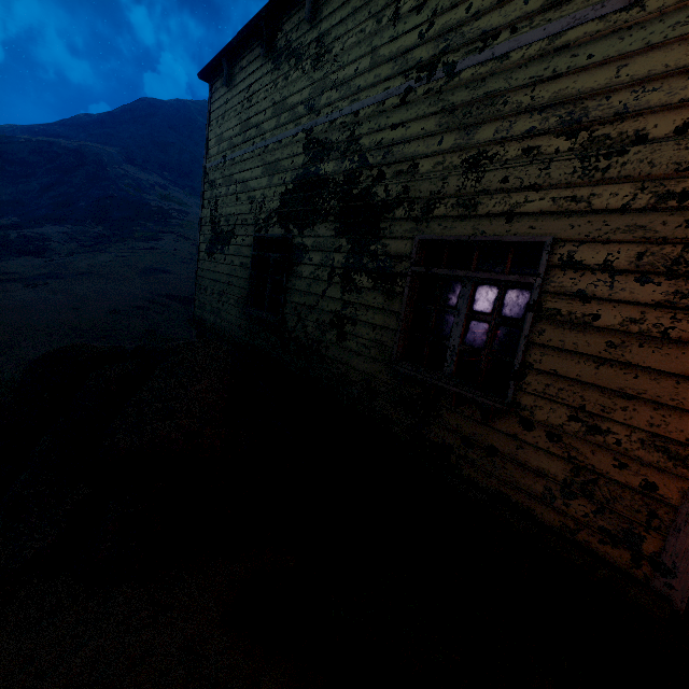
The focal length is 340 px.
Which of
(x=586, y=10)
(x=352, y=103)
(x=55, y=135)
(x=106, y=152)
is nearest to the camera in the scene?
(x=586, y=10)

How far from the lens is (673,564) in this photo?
7.45 ft

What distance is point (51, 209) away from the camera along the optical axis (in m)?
24.2

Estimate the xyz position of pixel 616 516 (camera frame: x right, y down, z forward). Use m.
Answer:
(1.99, 1.26, 2.52)

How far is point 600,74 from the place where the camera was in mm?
2594

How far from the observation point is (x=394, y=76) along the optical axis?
13.5 ft

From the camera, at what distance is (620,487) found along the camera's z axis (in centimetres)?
251

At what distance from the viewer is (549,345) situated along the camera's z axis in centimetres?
284

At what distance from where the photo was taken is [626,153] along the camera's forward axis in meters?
2.47

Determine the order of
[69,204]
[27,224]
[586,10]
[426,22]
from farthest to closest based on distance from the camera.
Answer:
[69,204], [27,224], [426,22], [586,10]

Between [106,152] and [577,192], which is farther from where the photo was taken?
[106,152]

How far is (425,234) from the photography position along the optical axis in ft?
12.3

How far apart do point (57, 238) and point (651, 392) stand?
27.0 metres

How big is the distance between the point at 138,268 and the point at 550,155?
18.1m

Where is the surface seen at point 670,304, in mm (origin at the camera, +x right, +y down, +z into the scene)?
(2169, -269, 2295)

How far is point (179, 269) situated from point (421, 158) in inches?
656

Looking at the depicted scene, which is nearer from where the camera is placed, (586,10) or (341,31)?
(586,10)

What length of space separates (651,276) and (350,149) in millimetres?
3772

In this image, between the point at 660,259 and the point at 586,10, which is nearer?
the point at 660,259

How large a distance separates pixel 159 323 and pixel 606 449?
44.3 ft

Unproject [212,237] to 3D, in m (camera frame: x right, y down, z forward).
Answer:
(-3.24, -2.63, 8.45)

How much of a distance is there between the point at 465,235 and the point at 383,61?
2613mm

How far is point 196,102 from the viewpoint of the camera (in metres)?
46.8
